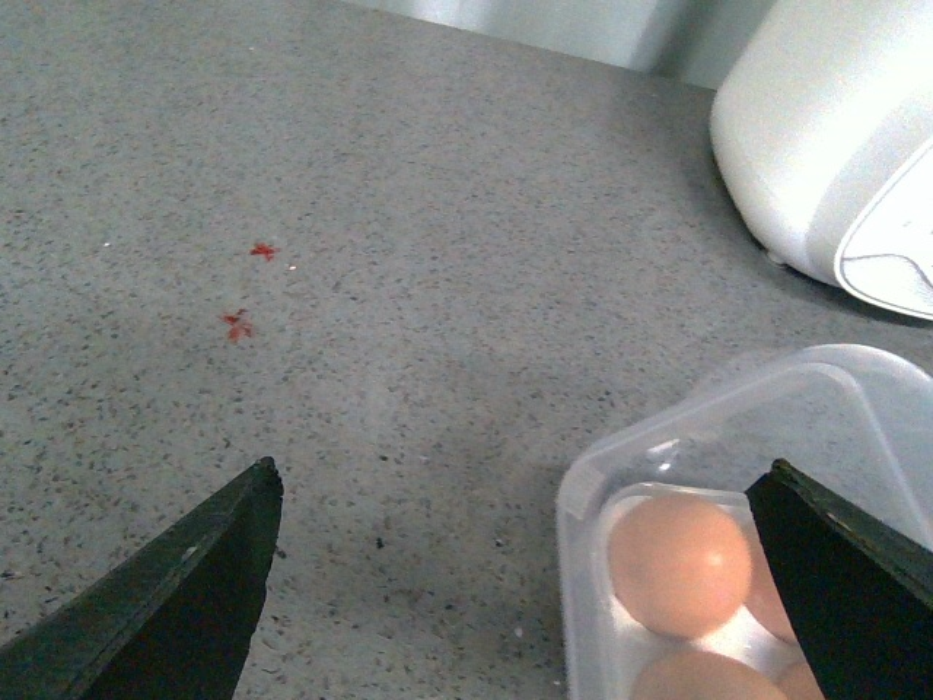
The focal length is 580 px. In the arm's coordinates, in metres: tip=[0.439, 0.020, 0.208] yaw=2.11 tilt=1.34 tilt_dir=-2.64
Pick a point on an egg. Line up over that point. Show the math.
Egg: pixel (678, 550)
Where the gripper would land: (430, 688)
Offset right in the image: about 0.062 m
Offset up in the image: about 0.022 m
Image right, in the arm's axes = (cos(yaw), sin(yaw)) = (cos(2.11), sin(2.11)) = (-0.513, 0.858)
Image up, in the arm's axes = (-sin(yaw), cos(yaw)) = (-0.858, -0.513)
Move = offset right * image right + offset up * image up = 0.062 * (-0.513, 0.858) + 0.022 * (-0.858, -0.513) = (-0.051, 0.042) m
New position = tip + move = (0.439, 0.020) + (-0.051, 0.042) = (0.388, 0.062) m
Length of the move = sqrt((-0.051)^2 + 0.042^2) = 0.066 m
Already lined up (within 0.02 m)? 0.066 >= 0.02, so no
